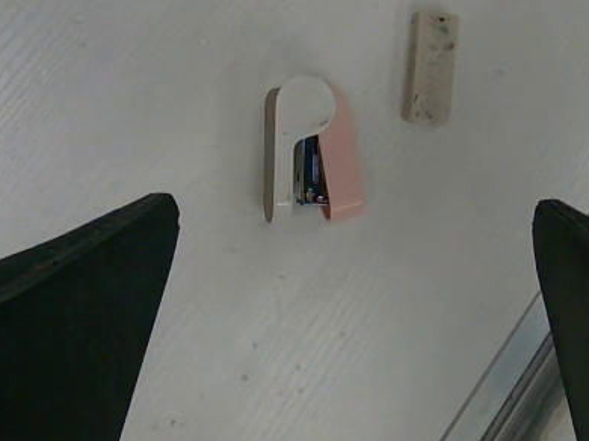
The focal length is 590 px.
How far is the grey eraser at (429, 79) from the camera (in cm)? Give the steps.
Real size ≈ 5.4 cm
Edge pixels: (425, 125), (437, 10)
Size in the image = √((437 - 425)² + (125 - 10)²) = 116 px
Depth = focal length · real size / size in the image = 590 · 5.4 / 116 = 27.5 cm
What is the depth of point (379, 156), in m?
0.284
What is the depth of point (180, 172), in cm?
25.6
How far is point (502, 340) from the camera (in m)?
0.311
